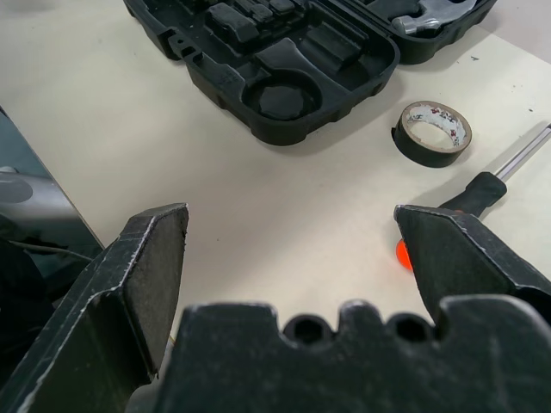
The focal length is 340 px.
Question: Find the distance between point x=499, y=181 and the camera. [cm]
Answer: 21.9 cm

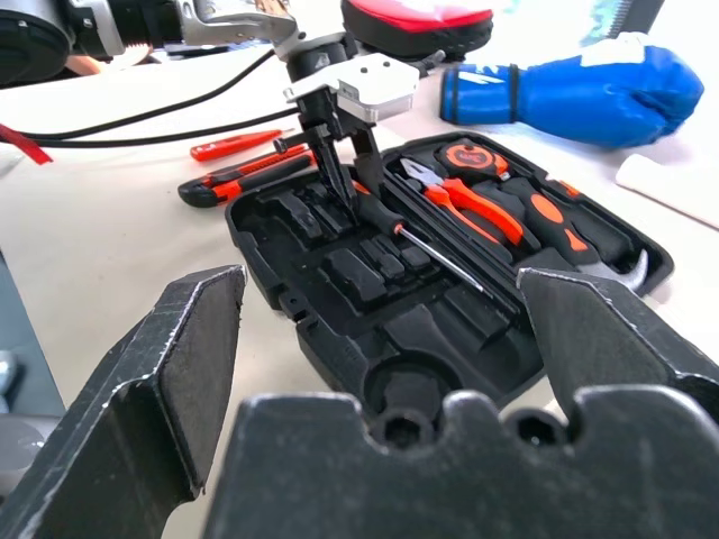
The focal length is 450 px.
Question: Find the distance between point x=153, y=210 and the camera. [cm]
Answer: 36.7 cm

